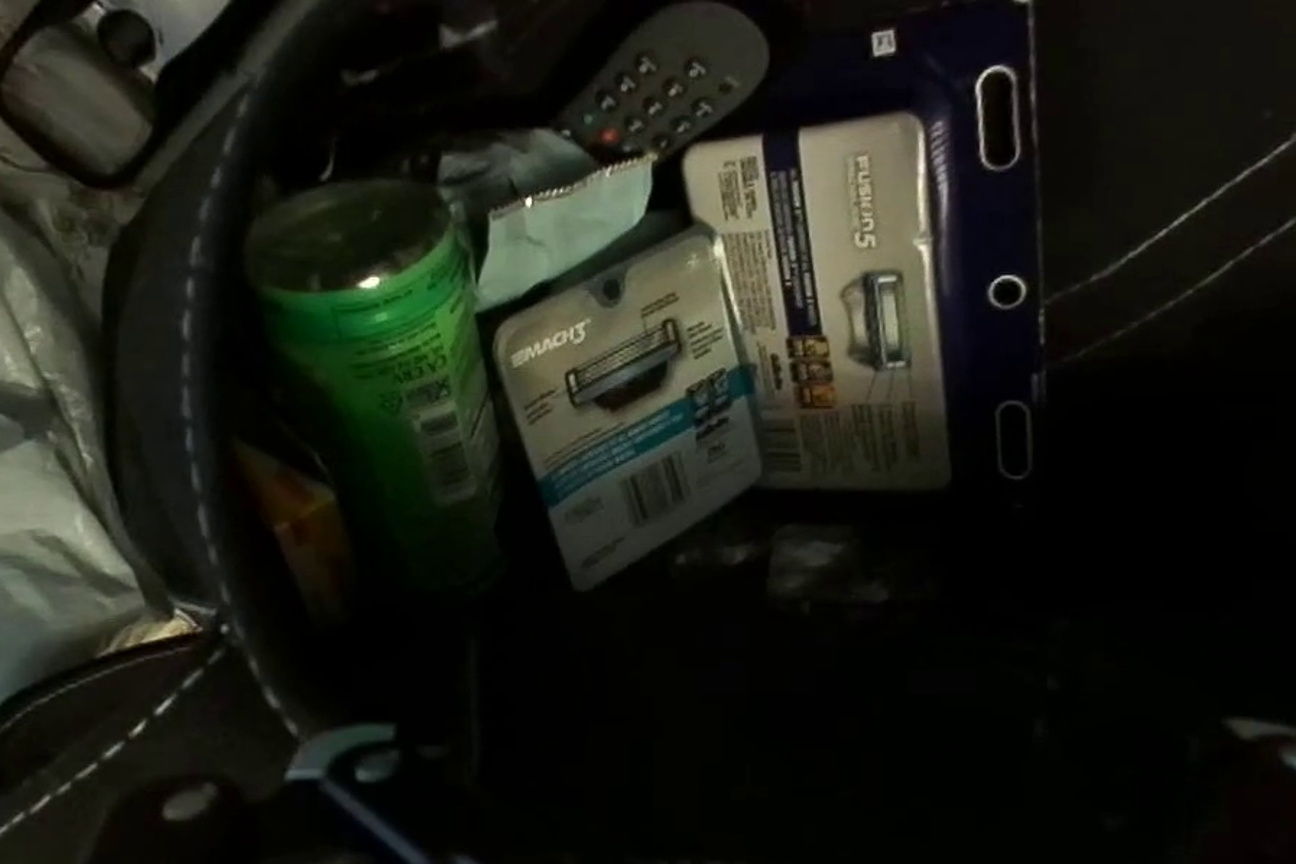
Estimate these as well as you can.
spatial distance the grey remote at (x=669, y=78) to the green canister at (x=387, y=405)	145 mm
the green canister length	154 mm
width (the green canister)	66 mm
